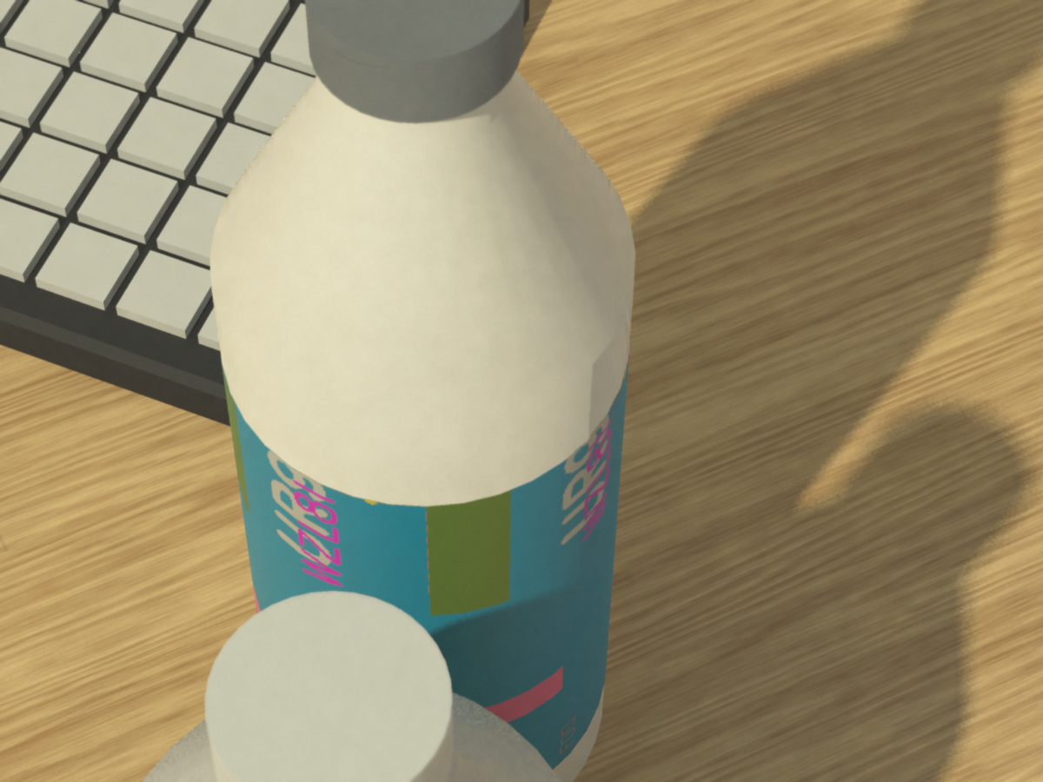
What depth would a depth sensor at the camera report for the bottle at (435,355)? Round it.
16 inches
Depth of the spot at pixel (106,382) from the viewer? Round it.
23 inches
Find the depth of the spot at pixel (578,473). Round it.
17 inches
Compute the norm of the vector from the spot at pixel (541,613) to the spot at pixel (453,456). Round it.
2 inches
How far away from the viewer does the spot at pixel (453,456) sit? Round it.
16 inches
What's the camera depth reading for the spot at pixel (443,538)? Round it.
17 inches
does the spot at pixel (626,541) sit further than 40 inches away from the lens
No
